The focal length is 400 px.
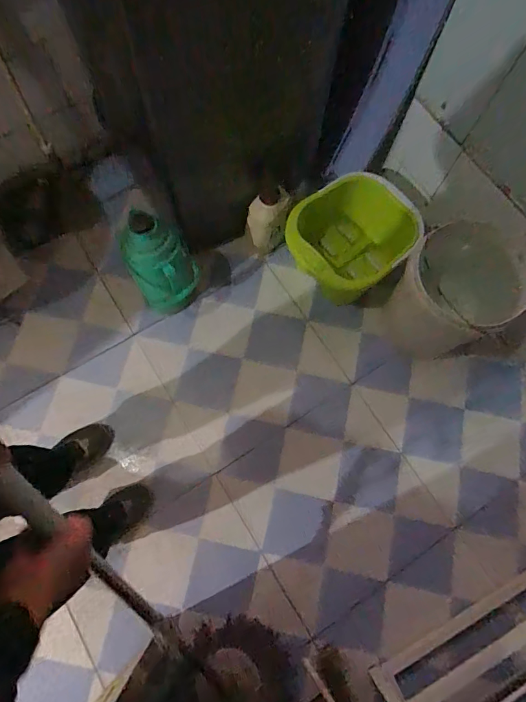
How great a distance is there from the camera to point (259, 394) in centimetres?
126.3

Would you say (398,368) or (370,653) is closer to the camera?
(370,653)

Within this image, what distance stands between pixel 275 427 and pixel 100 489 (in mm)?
525

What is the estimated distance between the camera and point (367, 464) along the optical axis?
1191 mm

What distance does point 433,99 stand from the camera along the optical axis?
109.2 centimetres

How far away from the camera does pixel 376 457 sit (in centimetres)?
119.7

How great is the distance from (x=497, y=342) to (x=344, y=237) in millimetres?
579

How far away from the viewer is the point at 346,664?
1014 millimetres

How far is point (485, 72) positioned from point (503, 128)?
0.509 ft

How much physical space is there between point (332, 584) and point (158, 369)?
799 mm

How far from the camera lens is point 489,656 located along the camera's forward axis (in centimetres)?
87.3

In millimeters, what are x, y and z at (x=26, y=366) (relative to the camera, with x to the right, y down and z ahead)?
(-749, 51, 1276)

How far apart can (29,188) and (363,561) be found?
1.530 metres

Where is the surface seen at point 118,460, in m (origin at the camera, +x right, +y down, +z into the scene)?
(-0.419, 0.318, 1.163)

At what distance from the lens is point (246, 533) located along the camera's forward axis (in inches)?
44.99

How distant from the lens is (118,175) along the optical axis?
1299mm

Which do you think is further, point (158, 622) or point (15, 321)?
point (15, 321)

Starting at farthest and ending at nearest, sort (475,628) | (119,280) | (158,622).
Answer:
(119,280) → (475,628) → (158,622)

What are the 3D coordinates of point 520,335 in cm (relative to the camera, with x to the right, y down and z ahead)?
(77.6, -4.7, 122.3)

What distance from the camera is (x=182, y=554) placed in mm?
1110

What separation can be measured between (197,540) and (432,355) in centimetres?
89.4

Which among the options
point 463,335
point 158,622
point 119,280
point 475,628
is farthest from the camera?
point 119,280

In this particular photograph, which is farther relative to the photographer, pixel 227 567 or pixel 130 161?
pixel 130 161
